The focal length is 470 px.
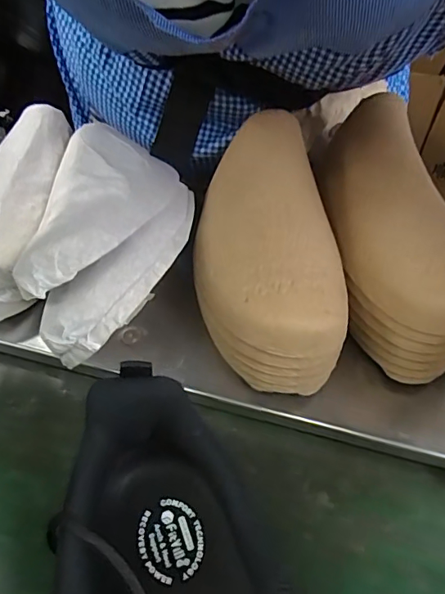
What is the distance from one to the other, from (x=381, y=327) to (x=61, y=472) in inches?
9.42

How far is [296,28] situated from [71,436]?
29.7 cm

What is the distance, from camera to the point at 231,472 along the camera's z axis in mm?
231

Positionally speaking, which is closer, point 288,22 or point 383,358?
point 288,22

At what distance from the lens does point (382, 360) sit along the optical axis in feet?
1.110

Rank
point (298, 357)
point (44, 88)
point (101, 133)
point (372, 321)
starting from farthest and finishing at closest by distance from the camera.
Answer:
1. point (44, 88)
2. point (101, 133)
3. point (372, 321)
4. point (298, 357)

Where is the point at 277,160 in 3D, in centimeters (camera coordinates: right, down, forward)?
(3.8, -9.5, 33.0)

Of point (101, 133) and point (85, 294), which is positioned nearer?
point (85, 294)

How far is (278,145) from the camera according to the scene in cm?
33.3

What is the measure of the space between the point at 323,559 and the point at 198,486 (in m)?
0.089

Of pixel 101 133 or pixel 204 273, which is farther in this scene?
pixel 101 133

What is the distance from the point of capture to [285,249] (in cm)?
31.0

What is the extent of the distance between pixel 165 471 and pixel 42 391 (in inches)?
5.27

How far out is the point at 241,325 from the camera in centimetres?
30.0

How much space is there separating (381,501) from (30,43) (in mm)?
1005

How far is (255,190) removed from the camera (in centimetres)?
32.6

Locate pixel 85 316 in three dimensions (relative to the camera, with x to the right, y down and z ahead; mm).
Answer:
(-85, 12, 294)

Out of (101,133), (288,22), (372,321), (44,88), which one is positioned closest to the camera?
(288,22)

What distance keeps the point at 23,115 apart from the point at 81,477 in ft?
0.979

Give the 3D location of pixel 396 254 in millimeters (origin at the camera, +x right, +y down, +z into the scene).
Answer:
(113, -28, 308)

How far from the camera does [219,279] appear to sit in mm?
316

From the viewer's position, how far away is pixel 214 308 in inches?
12.58

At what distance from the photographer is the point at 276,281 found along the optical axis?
30.1 centimetres
